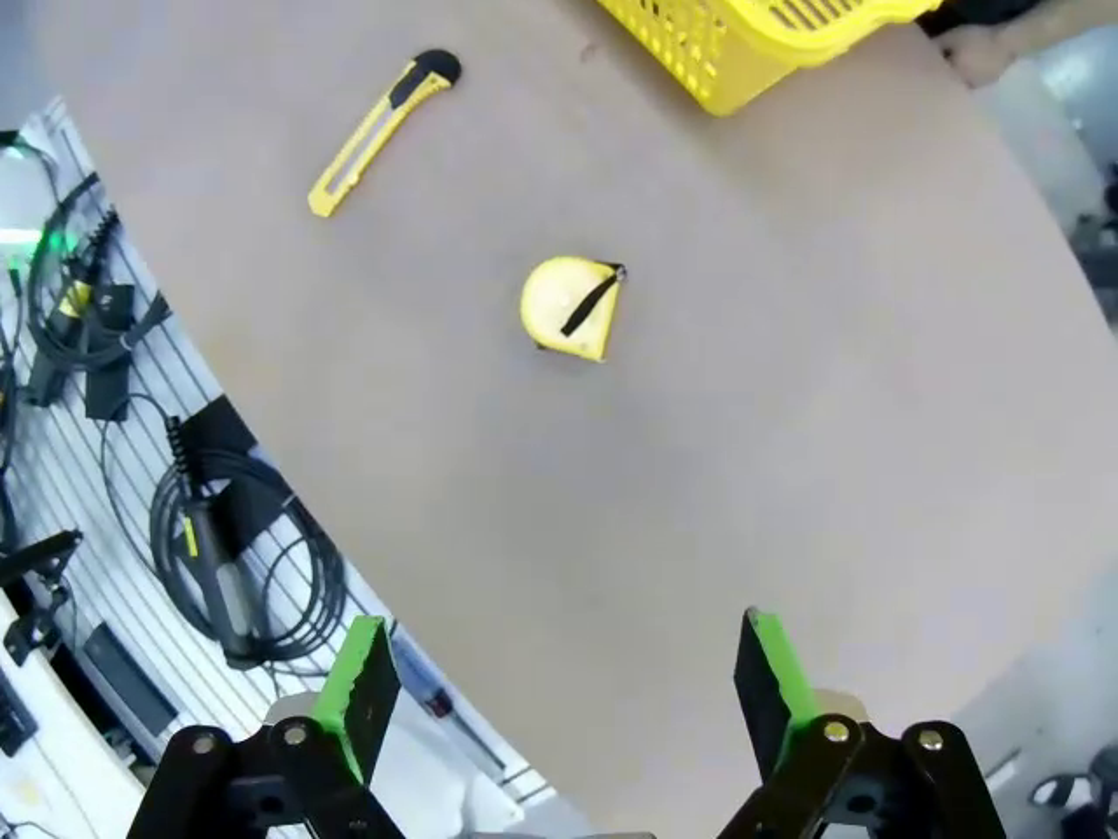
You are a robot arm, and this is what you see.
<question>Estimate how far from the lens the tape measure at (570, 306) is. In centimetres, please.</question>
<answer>approximately 38.2 centimetres</answer>
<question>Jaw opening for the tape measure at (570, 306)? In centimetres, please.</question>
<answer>approximately 5.9 centimetres</answer>
